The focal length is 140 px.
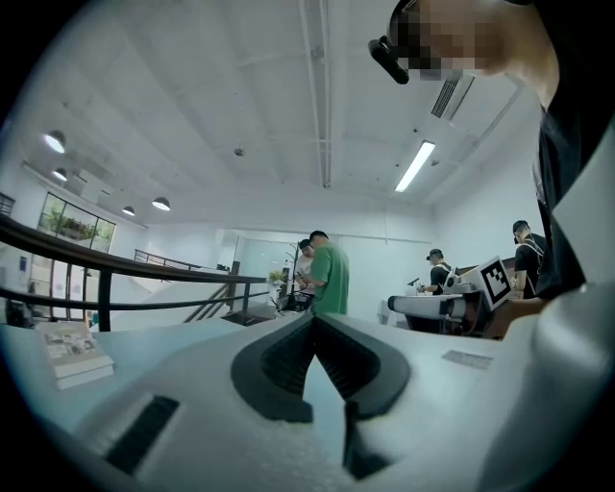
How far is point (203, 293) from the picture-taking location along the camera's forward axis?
2431 mm

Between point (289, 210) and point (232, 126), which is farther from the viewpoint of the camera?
point (289, 210)

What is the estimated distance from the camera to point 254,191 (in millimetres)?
3794

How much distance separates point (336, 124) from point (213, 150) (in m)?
2.814

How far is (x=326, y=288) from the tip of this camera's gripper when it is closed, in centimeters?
108.5

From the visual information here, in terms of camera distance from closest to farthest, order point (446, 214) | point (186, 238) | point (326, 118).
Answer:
point (326, 118)
point (446, 214)
point (186, 238)

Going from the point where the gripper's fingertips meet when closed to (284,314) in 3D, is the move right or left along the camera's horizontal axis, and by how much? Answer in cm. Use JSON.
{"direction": "left", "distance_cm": 21.8}

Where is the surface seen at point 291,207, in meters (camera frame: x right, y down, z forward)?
(-0.524, -0.894, 3.587)

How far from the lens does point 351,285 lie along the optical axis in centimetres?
305.7

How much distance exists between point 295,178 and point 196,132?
2610 mm

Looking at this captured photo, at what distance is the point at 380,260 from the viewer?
3116mm

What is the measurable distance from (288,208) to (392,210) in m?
2.631

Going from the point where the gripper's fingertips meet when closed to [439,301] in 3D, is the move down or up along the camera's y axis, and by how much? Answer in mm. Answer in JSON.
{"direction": "down", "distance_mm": 22}

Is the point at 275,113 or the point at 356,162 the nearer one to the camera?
the point at 275,113

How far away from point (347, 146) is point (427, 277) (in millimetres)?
3409

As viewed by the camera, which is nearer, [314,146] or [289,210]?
[314,146]

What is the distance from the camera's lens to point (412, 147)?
6.718 feet

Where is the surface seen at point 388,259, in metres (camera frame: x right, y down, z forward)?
(1.757, 0.409, 3.098)

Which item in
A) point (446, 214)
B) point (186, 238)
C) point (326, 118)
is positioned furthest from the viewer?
point (186, 238)

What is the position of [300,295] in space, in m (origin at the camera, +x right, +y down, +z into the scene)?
(-0.123, 0.547, 1.426)

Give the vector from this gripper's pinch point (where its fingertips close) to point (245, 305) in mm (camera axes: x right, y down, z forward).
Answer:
(-788, 683, 1415)

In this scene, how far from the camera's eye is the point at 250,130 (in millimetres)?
2268

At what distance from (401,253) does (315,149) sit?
9.867ft

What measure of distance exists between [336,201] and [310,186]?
0.799 m

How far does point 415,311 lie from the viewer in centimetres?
15.6

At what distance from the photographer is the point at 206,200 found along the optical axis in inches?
153.77

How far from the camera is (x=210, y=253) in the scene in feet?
12.174
